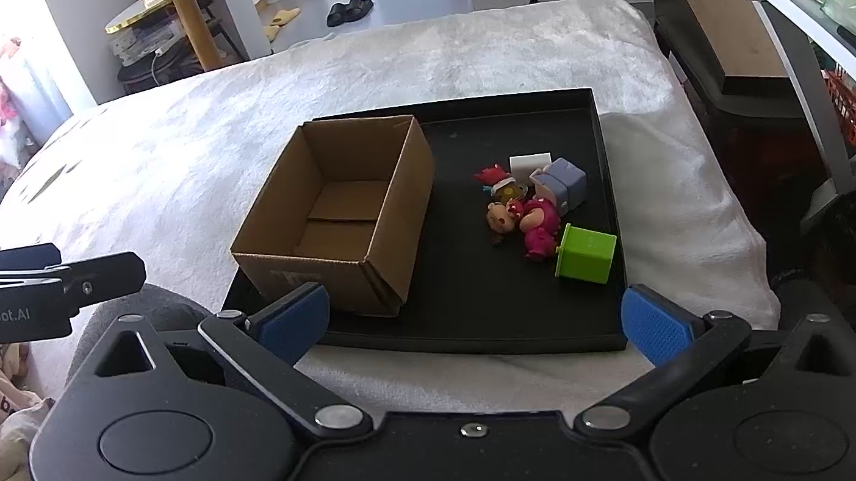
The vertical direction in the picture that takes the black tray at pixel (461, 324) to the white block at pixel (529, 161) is up.
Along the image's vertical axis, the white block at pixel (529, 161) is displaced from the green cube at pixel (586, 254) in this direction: up.
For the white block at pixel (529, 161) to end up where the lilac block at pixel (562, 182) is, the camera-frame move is 27 mm to the right, 21 mm down and 35 mm back.
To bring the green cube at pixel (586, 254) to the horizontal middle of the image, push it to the left.
